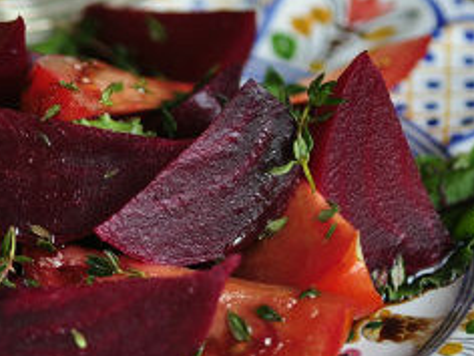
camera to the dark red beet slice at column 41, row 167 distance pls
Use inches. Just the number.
17.9
